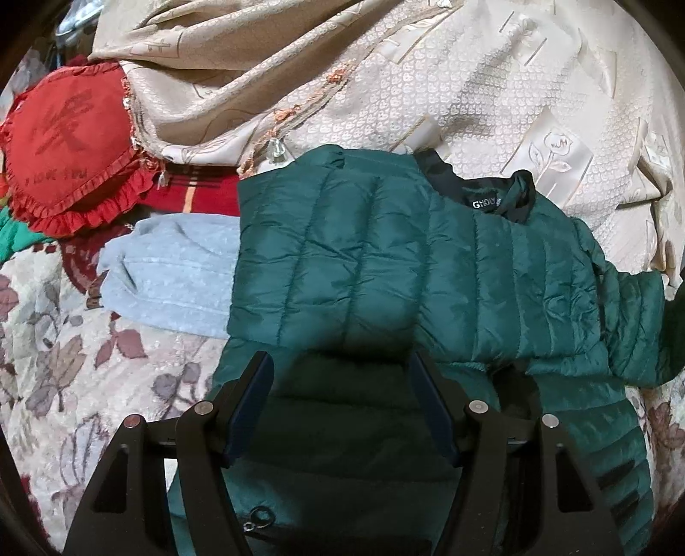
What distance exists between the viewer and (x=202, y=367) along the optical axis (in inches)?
7.27

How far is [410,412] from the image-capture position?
0.490 feet

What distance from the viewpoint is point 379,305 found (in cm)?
18.6

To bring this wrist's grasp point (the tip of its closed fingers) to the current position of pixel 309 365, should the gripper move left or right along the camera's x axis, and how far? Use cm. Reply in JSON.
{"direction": "left", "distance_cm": 2.2}

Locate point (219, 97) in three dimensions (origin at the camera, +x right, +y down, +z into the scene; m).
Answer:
(-0.152, -0.234, 0.236)

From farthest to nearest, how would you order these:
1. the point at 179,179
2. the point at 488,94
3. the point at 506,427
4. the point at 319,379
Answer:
1. the point at 179,179
2. the point at 488,94
3. the point at 319,379
4. the point at 506,427

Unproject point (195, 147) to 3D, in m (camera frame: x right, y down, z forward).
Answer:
(-0.196, -0.186, 0.276)

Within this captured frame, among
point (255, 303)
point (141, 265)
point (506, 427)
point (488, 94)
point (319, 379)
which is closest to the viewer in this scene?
point (506, 427)

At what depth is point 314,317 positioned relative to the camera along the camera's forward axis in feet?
0.602

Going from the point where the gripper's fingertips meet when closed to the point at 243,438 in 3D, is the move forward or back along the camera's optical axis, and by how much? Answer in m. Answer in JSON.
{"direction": "back", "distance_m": 0.057}

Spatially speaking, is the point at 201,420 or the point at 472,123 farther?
the point at 472,123

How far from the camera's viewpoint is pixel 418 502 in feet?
0.345

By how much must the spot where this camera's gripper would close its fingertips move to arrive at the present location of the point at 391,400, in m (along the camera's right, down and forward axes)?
(0.031, 0.038, 0.026)

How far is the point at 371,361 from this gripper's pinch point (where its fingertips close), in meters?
0.054

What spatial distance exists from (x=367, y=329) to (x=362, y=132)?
22.2cm

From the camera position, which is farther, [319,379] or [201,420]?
[319,379]

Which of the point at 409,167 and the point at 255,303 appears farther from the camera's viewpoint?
the point at 409,167

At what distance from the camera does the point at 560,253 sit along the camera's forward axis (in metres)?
0.224

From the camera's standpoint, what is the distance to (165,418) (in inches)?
5.63

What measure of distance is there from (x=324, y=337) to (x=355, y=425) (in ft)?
0.211

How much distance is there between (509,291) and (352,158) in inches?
7.84

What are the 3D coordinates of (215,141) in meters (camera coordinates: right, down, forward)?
(-0.165, -0.188, 0.274)

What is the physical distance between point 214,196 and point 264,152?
0.098 metres

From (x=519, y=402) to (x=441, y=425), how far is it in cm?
13.2

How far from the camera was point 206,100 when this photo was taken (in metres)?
0.236

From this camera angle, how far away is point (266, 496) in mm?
103

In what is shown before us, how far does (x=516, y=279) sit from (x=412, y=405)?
0.150 meters
